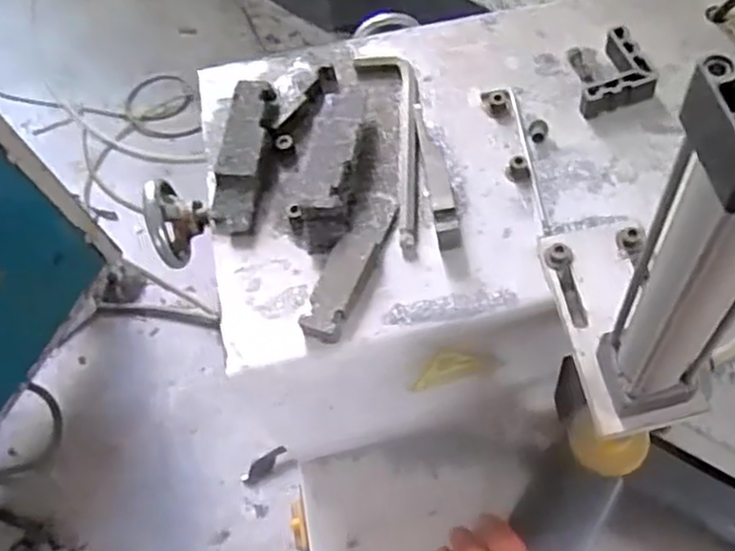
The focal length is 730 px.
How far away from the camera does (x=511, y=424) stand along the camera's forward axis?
0.613 metres

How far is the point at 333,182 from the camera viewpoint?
48.9 centimetres

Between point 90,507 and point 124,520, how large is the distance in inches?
2.57

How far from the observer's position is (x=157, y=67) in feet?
6.642

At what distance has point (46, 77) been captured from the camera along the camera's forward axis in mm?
1954

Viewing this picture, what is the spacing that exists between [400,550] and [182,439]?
896 mm

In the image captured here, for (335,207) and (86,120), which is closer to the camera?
(335,207)

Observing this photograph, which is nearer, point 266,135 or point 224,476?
point 266,135

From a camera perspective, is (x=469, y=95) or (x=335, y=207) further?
(x=469, y=95)

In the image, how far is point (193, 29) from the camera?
6.535 feet

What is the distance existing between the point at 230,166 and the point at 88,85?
162.8 cm

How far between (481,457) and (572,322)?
0.215 m

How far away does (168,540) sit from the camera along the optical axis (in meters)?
1.354

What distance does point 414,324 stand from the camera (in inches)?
18.38

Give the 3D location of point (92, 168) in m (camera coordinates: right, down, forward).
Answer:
(-0.621, -0.247, 1.800)

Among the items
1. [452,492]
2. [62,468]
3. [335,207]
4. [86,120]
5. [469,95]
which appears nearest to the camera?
[335,207]

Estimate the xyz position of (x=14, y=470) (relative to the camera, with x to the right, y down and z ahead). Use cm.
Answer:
(-63.5, 35.9, 144.3)

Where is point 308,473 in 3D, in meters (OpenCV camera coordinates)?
(-0.047, 0.167, 0.625)

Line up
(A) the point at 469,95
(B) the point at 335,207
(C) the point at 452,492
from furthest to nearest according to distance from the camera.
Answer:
1. (C) the point at 452,492
2. (A) the point at 469,95
3. (B) the point at 335,207

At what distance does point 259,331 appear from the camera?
1.589 ft

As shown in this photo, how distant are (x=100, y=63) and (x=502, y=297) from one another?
1.820 meters

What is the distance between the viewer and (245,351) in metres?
0.476

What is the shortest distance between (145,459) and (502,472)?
3.176 ft
